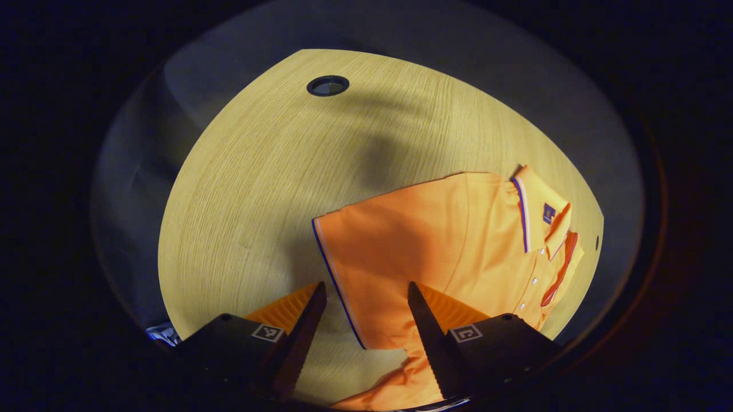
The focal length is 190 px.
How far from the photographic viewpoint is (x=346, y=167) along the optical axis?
162 millimetres

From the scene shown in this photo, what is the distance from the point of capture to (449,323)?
0.079 metres

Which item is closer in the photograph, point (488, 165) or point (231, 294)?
point (231, 294)

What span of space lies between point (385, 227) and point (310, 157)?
0.102 meters

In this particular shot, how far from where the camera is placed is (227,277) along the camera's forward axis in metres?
0.138

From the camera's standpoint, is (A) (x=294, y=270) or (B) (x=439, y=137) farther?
(B) (x=439, y=137)

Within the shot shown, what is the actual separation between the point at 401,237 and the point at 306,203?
0.089 meters

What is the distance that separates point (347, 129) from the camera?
168mm

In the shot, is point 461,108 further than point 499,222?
Yes

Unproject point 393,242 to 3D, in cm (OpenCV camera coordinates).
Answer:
(2.4, 3.2, 15.4)

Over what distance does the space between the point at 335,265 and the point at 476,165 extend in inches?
7.32

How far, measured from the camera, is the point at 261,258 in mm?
145

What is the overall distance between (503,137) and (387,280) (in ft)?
0.840

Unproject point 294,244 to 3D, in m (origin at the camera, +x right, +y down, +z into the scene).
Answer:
(-0.063, 0.035, 0.149)

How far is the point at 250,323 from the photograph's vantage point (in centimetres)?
6.4

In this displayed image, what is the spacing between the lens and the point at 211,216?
146 millimetres

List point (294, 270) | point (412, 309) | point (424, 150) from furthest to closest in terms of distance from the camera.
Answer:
point (424, 150), point (294, 270), point (412, 309)

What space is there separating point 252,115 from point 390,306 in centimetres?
28.4

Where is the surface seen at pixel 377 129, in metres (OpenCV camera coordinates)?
(0.011, -0.093, 0.170)

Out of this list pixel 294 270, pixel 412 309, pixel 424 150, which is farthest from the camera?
pixel 424 150

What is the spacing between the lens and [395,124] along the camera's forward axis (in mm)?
173

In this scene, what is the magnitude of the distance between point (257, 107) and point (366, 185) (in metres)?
0.186

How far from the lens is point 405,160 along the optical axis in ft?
0.547
